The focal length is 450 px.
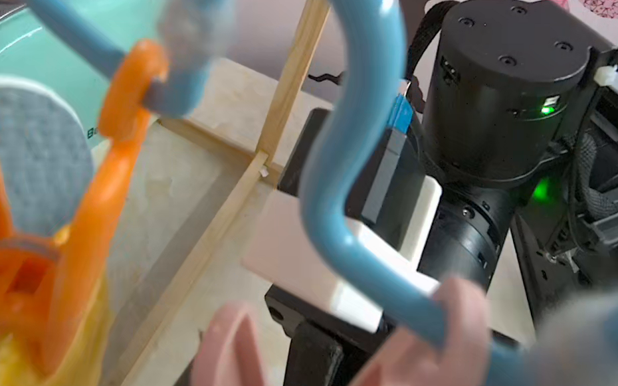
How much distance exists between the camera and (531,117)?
17.7 centimetres

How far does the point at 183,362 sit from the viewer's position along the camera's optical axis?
406 millimetres

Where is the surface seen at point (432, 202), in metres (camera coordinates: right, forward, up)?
(0.037, 0.133, -0.002)

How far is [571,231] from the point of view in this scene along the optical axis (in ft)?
0.768

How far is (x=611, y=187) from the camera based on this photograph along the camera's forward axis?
0.232 m

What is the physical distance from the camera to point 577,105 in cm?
19.5

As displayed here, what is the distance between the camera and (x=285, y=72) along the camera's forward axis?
0.466 meters

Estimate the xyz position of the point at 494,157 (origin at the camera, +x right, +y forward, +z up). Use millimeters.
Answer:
(82, 194, 16)

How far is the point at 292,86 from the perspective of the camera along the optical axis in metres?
0.474

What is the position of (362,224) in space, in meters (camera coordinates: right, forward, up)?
(0.013, 0.110, -0.006)

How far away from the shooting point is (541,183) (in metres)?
0.236

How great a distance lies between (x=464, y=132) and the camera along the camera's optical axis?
0.625 feet
